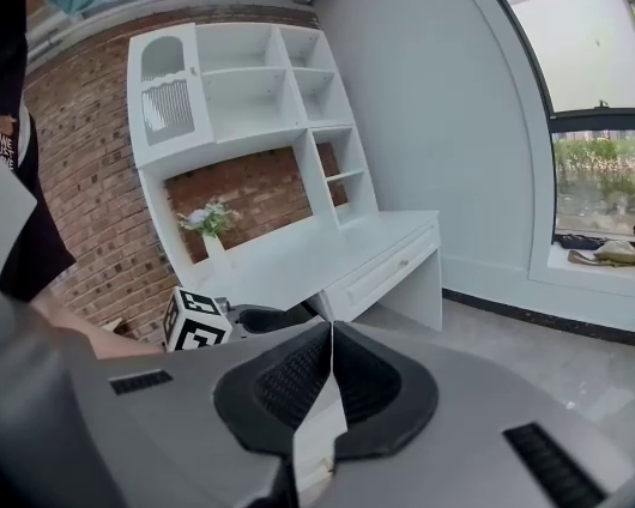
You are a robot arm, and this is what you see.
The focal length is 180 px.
Q1. Along the viewing direction, how far away is the desk at (x=352, y=240)?
A1. The desk at (x=352, y=240) sits about 27.9 in away.

Q2. Distance from the spot at pixel (x=436, y=213) to the spot at pixel (x=463, y=109)?
A2. Roughly 21.8 in.

Q3. Say the depth of the spot at pixel (x=267, y=124).
A3. That's 32.2 in.

